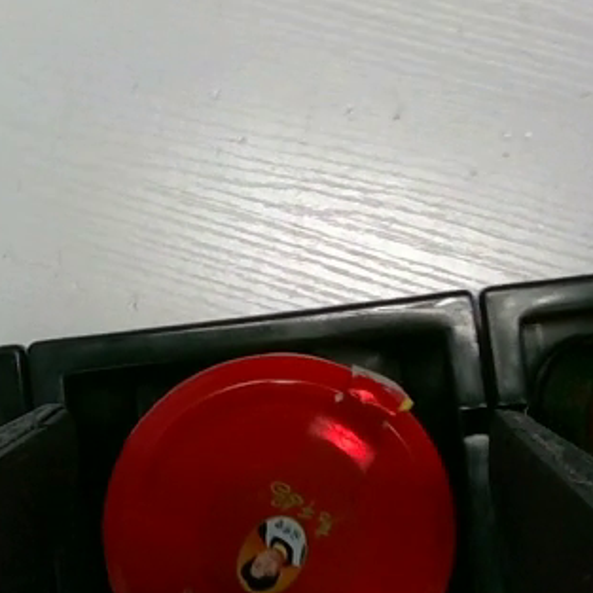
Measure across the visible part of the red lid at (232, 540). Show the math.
Physical size ≈ 6.4 cm
Edges: (109, 565), (449, 497)
Apparent size = √((449 − 109)² + (565 − 497)²) = 347 px
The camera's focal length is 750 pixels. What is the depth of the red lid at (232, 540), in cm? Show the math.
Distance = focal length × physical size / apparent size = 750 × 6.4 / 347 = 13.8 cm
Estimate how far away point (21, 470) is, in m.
0.12
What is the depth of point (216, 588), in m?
0.14
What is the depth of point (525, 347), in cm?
19.7
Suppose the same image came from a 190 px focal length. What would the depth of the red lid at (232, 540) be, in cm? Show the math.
Distance = focal length × physical size / apparent size = 190 × 6.4 / 347 = 3.5 cm
